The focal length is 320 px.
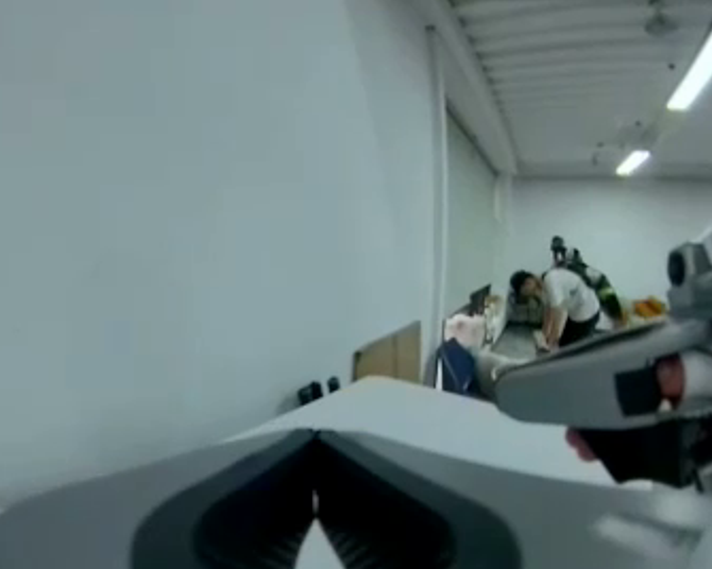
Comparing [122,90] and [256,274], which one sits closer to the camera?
[122,90]

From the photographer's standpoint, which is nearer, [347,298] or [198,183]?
[198,183]

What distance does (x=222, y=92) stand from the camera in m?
0.56

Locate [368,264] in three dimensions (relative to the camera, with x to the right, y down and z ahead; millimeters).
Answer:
(45, -70, 1110)

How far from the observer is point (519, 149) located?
4.28 meters

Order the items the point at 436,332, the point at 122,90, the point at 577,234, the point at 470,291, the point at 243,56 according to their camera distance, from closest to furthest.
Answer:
the point at 122,90
the point at 243,56
the point at 436,332
the point at 470,291
the point at 577,234

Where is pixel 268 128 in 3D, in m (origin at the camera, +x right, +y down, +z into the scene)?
(-0.196, -0.366, 0.678)

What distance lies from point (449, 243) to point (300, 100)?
2.08 metres

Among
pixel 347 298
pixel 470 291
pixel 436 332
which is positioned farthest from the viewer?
pixel 470 291

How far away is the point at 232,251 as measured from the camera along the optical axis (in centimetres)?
62.1

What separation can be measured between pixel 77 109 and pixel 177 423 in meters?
0.58

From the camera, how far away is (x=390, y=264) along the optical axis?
4.124ft

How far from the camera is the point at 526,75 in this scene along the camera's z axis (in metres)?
2.38

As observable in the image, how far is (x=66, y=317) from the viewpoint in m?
0.36

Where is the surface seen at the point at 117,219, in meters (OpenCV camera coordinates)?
(-0.375, -0.103, 0.417)

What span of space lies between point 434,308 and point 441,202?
58.3 cm

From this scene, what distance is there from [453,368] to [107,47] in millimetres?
1952

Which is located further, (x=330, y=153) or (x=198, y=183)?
(x=330, y=153)

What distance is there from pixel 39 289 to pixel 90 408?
207 millimetres

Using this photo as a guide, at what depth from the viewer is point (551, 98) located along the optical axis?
2693 millimetres

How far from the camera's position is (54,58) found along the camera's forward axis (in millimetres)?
284

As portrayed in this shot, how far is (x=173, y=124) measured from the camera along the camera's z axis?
0.48m

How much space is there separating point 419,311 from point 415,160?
0.73 m
